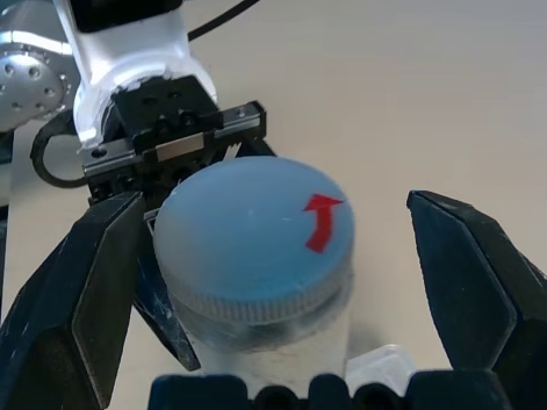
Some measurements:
**farther from camera: the spot at (276, 340) than the spot at (251, 139)?
Options: Yes | No**
No

**farther from camera: the spot at (174, 151) than the spot at (364, 331)?
Options: Yes | No**
No

**farther from camera: the spot at (523, 369) than the spot at (501, 138)?
Options: No | Yes**
No

**Estimate the camera's range to the spot at (455, 168).
Options: 0.09 m | 0.15 m | 0.25 m | 0.42 m**
0.42 m

